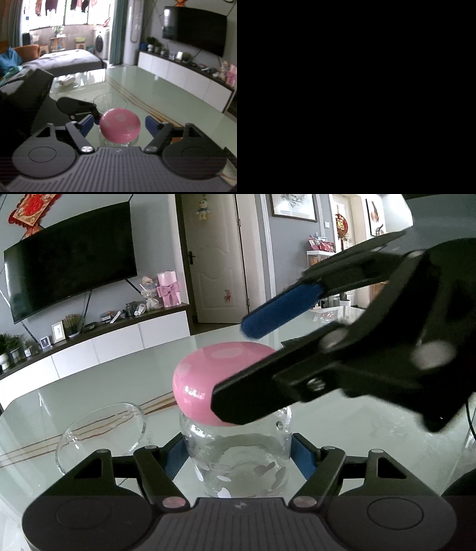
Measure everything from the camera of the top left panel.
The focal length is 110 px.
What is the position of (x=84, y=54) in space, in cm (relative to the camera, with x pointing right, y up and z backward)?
(-50.0, 56.9, -145.2)

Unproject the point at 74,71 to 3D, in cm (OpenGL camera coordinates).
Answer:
(-47.9, 24.0, -109.5)

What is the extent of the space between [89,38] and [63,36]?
1.132m

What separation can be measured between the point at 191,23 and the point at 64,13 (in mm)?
3721

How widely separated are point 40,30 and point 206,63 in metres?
4.552

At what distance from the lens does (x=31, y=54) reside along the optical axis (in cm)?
123.6

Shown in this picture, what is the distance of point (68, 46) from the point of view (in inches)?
128.86

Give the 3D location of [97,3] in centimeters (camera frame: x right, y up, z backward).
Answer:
(-80.9, 340.7, -301.5)

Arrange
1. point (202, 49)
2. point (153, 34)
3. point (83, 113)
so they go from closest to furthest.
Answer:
1. point (83, 113)
2. point (202, 49)
3. point (153, 34)

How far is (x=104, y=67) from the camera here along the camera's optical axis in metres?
1.352

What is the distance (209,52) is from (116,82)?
1.964m

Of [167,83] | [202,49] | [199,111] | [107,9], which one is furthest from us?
[107,9]

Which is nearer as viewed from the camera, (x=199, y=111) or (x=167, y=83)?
(x=199, y=111)

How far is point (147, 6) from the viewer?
2.301m

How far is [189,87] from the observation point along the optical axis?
169.2 cm

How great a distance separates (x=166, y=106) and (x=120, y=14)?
3.009 metres

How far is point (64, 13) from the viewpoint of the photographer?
2.600 meters

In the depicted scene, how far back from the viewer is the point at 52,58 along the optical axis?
118.2cm

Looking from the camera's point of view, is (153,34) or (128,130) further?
(153,34)

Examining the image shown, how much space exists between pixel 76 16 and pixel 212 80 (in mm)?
4248

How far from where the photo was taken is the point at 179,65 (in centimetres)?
175.3

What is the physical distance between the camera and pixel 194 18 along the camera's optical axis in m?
1.378

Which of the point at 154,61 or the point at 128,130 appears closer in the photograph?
the point at 128,130
